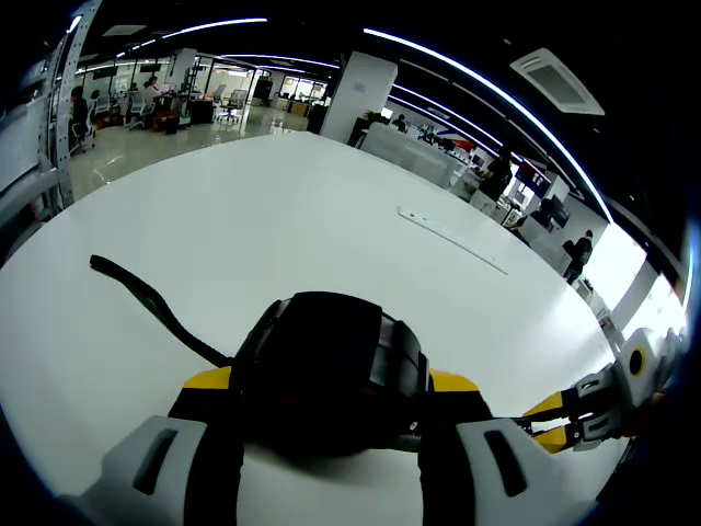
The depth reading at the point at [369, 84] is 3.835 m.
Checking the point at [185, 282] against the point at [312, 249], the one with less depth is the point at [185, 282].
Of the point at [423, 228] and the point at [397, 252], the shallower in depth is the point at [397, 252].
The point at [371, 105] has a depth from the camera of 4.088 m.
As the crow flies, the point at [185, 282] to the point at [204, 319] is 0.041 m.
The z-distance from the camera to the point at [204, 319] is 0.141 m.
